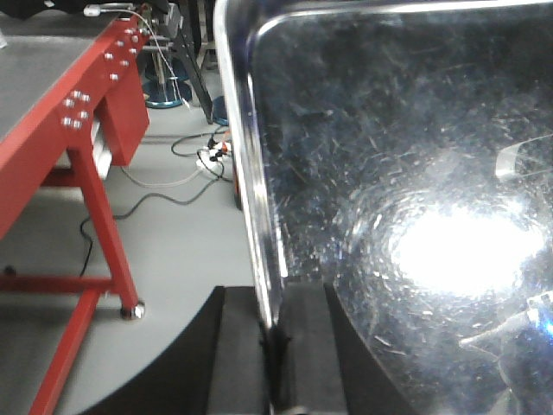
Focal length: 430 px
depth of pixel (56, 35)
Answer in mm.
Answer:
932 mm
What distance is there between pixel (56, 35) and pixel (319, 151)? Answer in mm.
Answer:
948 mm
For this image, determine the depth of pixel (168, 309). Answer in mm.
Answer:
1448 mm
